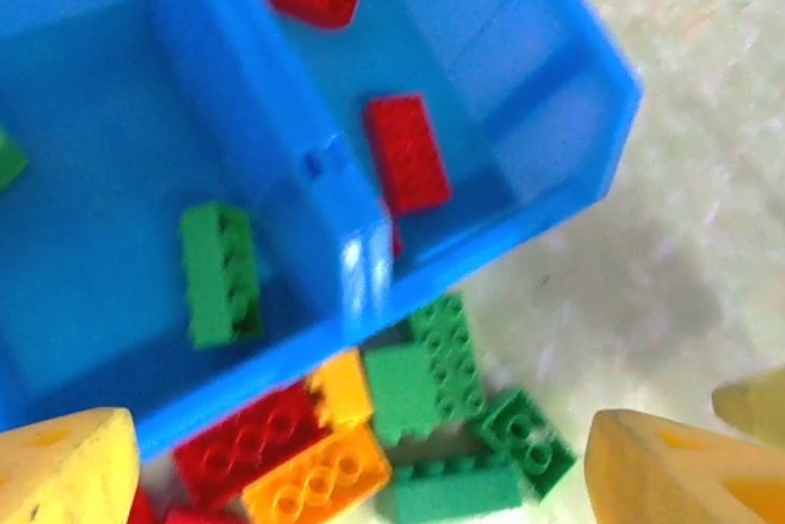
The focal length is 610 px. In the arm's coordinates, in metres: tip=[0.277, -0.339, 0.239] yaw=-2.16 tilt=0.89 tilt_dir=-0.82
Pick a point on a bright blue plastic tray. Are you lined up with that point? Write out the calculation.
Bright blue plastic tray: pixel (541, 55)
Where the gripper would land, going straight down: (240, 417)
Offset right in the picture ≈ 0.129 m
Offset up in the picture ≈ 0.174 m
Picture right, in the arm's axes = (cos(yaw), sin(yaw)) = (cos(-2.16), sin(-2.16)) = (-0.556, -0.831)
Picture up, in the arm's axes = (-sin(yaw), cos(yaw)) = (0.831, -0.556)
Move = offset right × picture right + offset up × picture up = 0.129 × (-0.556, -0.831) + 0.174 × (0.831, -0.556) = (0.073, -0.204) m
Target = tip + move = (0.277, -0.339) + (0.073, -0.204) = (0.350, -0.543) m
Length of the move = √(0.073² + (-0.204)²) = 0.217 m
Lined up (within 0.02 m)? 0.217 ≥ 0.02, so no
